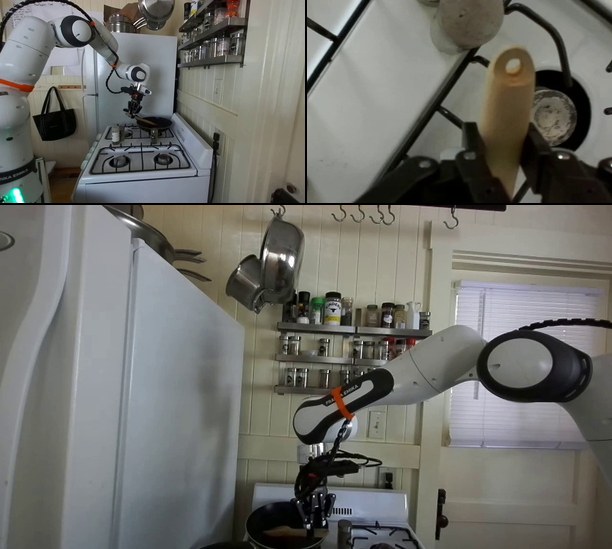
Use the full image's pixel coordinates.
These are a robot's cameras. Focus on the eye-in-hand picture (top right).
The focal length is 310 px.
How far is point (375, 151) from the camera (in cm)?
29.7
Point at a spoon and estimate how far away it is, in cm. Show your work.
Location: (509, 100)
Edge pixels: (481, 117), (529, 125)
Apparent size = sqrt((529 - 481)^2 + (125 - 117)^2) = 49 px
Real size ≈ 2.3 cm
Distance from the camera = focal length * real size / apparent size = 310 * 2.3 / 49 = 14.6 cm
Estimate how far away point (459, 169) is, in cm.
11.7
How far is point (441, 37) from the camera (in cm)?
22.9
